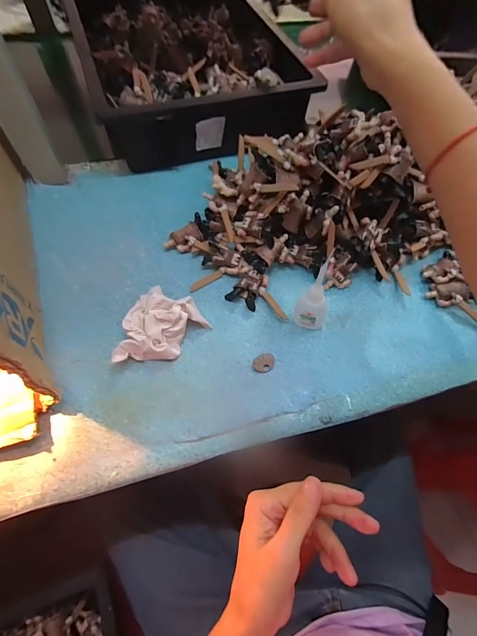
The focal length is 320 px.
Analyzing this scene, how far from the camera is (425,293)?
0.40 meters

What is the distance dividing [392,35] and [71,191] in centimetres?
41.1

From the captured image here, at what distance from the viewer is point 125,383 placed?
33.5cm

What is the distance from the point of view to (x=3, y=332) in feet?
0.82

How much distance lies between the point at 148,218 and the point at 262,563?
401 mm

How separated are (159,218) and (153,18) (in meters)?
0.34

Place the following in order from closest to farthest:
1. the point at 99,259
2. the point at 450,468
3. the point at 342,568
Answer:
the point at 342,568, the point at 99,259, the point at 450,468

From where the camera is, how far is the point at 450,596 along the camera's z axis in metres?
0.79

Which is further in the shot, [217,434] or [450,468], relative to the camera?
[450,468]

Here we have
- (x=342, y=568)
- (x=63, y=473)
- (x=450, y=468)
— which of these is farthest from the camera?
(x=450, y=468)

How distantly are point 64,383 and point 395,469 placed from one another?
52.1 cm

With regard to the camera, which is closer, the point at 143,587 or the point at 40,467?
the point at 40,467

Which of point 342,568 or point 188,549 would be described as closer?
point 342,568

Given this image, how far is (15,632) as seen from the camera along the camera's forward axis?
44.8 centimetres

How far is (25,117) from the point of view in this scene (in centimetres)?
39.2

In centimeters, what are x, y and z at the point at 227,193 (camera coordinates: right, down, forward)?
(-1.2, -15.2, 40.6)

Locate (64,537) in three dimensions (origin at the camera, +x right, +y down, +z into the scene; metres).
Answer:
(-0.406, 0.514, 0.746)

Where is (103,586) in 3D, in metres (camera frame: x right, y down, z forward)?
(-0.182, 0.365, 0.428)

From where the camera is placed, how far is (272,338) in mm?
364

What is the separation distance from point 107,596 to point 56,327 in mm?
370

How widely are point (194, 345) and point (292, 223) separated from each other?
189 mm

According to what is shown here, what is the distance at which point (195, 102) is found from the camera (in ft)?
1.53

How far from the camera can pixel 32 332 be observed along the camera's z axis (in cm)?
31.6
